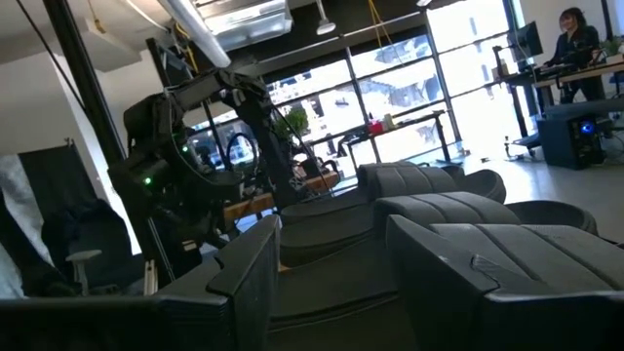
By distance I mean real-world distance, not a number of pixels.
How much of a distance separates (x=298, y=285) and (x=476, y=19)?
15.094 feet

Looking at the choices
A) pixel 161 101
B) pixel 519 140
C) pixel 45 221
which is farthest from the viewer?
pixel 519 140

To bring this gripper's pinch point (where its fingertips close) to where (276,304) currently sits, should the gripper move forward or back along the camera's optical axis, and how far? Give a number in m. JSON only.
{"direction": "forward", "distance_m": 0.090}

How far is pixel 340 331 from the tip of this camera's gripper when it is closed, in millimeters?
79

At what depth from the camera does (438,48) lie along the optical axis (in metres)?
3.935

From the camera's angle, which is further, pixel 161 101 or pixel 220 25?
pixel 220 25

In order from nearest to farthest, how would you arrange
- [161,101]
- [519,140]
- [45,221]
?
[161,101]
[45,221]
[519,140]

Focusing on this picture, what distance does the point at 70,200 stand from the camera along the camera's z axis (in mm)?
2998

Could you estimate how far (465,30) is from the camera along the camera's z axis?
152.70 inches

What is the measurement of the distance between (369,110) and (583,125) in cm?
219.1

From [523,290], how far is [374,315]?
113 millimetres

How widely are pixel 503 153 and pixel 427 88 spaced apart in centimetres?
120.8

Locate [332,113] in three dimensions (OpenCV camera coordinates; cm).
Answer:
(29.0, -78.8, 416.4)

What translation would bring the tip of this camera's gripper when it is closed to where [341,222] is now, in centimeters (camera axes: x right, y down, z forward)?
(2.1, 3.2, 21.8)

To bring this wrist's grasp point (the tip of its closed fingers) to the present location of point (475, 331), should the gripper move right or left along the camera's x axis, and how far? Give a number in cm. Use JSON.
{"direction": "right", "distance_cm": 2.2}

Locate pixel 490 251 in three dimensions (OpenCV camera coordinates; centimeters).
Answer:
(7.5, 3.2, 13.0)

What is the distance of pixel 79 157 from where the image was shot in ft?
10.573

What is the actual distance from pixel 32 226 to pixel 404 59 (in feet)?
14.014

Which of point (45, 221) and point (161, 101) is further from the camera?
point (45, 221)

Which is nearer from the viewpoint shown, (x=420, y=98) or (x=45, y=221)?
(x=45, y=221)

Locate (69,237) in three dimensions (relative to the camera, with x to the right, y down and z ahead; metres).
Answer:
(-1.983, 0.525, 2.576)

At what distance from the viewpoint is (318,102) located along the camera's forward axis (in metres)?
4.166

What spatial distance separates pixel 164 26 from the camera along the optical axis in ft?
11.654

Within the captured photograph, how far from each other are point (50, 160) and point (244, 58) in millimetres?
2431

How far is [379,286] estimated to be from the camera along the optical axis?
0.614 feet

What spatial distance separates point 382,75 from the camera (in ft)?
13.404

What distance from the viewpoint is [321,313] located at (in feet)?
0.578
